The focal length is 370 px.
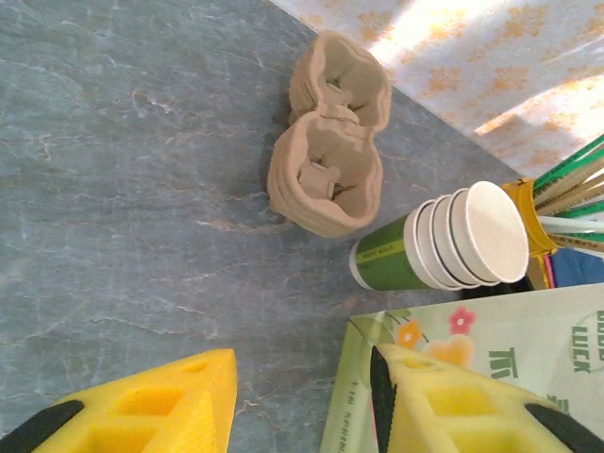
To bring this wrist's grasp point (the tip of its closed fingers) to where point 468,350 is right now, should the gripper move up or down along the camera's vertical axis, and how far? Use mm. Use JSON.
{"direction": "down", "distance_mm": 51}

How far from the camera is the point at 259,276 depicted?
1.192 feet

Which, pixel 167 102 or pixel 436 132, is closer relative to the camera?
pixel 167 102

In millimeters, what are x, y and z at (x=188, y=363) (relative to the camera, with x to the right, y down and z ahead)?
(-24, 30, 82)

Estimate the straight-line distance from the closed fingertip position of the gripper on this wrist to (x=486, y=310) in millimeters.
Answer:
211

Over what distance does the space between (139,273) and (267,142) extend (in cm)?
19.4

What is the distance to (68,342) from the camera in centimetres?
26.9

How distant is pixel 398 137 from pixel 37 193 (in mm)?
440

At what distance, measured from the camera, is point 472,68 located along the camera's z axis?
547 millimetres

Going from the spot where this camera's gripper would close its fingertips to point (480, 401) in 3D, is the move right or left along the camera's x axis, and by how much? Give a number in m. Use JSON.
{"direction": "right", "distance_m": 0.032}

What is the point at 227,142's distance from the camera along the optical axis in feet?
1.258

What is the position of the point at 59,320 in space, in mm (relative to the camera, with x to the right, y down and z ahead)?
(-174, 68, 270)

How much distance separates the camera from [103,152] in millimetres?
316

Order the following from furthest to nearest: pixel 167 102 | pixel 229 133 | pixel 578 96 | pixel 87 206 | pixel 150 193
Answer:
1. pixel 578 96
2. pixel 229 133
3. pixel 167 102
4. pixel 150 193
5. pixel 87 206

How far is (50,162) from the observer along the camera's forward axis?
11.53 inches

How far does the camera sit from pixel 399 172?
515 millimetres

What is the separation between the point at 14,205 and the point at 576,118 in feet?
2.501

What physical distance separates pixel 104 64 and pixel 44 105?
0.220 feet

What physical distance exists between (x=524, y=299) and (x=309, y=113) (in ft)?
0.754

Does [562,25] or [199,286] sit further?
[562,25]

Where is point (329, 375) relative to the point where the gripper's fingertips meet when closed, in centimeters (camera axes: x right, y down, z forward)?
(3.2, 11.5, 28.2)

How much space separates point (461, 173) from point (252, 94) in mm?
368

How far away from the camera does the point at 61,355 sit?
26.5 centimetres

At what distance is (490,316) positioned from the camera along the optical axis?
25.4cm

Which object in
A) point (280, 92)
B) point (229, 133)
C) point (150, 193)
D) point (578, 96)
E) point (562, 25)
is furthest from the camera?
point (578, 96)

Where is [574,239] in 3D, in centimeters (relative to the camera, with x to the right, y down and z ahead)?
(33.7, 1.4, 44.8)

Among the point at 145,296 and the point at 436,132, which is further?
the point at 436,132
